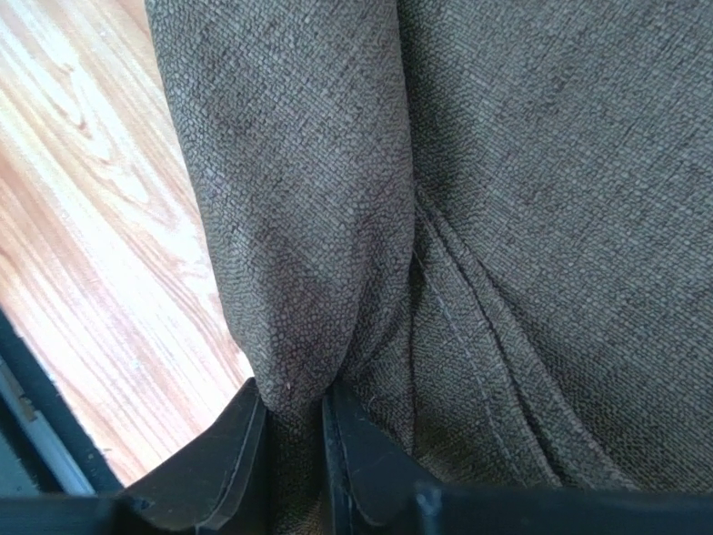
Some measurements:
> Hey, is the cloth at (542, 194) within 16 centimeters of your fingertips right now?
A) Yes
B) No
A
